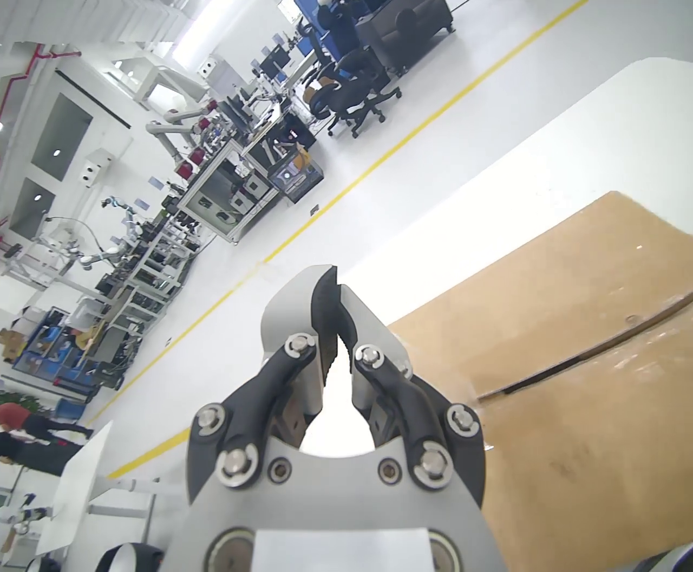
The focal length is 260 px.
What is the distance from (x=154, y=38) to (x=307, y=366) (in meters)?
7.576

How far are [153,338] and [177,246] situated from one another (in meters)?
1.818

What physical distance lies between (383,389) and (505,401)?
0.622 ft

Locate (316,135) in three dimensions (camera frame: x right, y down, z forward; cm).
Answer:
(-29.8, -225.3, 373.9)

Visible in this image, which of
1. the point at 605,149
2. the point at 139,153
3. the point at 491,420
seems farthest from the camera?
the point at 139,153

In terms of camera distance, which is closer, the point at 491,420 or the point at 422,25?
the point at 491,420

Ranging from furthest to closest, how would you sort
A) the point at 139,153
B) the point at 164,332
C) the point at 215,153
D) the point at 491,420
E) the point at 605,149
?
the point at 139,153, the point at 164,332, the point at 215,153, the point at 605,149, the point at 491,420

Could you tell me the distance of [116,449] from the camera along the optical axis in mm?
2846

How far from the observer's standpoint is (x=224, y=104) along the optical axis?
2.676 metres

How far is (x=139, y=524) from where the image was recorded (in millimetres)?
1666

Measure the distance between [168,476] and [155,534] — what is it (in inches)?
16.62

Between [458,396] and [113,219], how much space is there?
21.556 feet

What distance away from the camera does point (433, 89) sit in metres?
2.234

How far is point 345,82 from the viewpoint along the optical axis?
8.438ft

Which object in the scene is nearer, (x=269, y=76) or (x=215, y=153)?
(x=215, y=153)

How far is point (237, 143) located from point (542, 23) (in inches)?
116.23

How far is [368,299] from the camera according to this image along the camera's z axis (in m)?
0.595

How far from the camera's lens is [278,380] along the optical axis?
0.080 m

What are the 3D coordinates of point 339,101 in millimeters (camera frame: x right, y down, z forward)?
(30, -1923, 2587)

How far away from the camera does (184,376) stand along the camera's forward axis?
8.593ft

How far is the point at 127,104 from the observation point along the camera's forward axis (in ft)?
15.791

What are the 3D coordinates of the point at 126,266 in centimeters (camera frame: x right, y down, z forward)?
(-344.3, -36.4, 409.4)

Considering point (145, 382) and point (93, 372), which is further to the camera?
point (93, 372)
